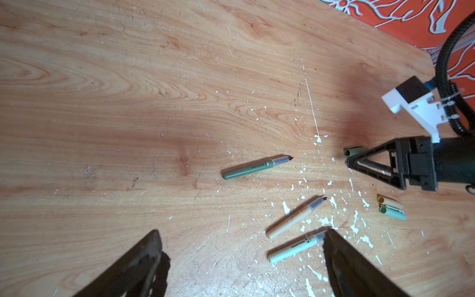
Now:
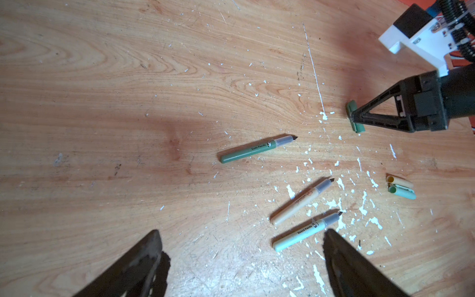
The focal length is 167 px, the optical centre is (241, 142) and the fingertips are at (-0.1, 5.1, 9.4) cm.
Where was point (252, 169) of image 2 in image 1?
[252, 186]
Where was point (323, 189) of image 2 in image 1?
[316, 207]
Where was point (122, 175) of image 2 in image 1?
[138, 187]
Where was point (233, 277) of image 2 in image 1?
[231, 285]
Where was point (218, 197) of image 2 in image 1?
[219, 210]
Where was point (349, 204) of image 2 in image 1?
[341, 222]
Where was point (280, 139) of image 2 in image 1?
[277, 160]
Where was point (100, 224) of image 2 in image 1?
[117, 229]
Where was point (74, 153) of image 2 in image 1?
[99, 166]
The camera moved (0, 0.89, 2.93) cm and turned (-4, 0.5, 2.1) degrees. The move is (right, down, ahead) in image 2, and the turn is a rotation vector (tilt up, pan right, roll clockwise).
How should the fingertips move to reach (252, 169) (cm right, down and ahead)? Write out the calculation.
Same point in image 1: (252, 186)
Lens distortion: small
Corrected for the turn = (252, 186) rotated by (4, -0.5, -2.1) degrees = (252, 173)
Parallax in y = 173 − 169 = 4 px, too small to triangulate
Estimated depth ≈ 22.6 cm
Right of the camera ≈ 1.5 cm
Down from the camera ≈ 3.4 cm
Offset = (right, down, depth) − fingertips = (1.5, 3.4, 22.6) − (-0.1, 5.1, 9.4) = (1.6, -1.7, 13.2) cm
Between the fingers? no
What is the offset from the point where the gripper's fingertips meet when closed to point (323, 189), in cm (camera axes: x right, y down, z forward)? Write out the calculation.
Same point in image 1: (316, 207)
Lens distortion: small
Corrected for the turn = (316, 207) rotated by (4, -0.5, -2.1) degrees = (315, 191)
Parallax in x = 315 − 323 = -8 px, too small to triangulate
Estimated depth ≈ 24.6 cm
Right of the camera ≈ 12.0 cm
Down from the camera ≈ 6.4 cm
Offset = (right, down, depth) − fingertips = (12.0, 6.4, 24.6) − (-0.1, 5.1, 9.4) = (12.1, 1.3, 15.2) cm
Between the fingers? no
